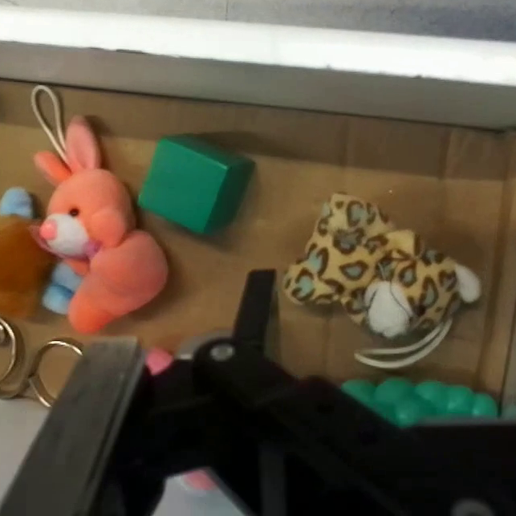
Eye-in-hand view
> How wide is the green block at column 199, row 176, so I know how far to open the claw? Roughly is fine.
My estimate is 38 millimetres.
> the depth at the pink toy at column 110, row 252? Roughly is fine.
Its depth is about 243 millimetres.
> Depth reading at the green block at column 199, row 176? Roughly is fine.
About 231 millimetres.
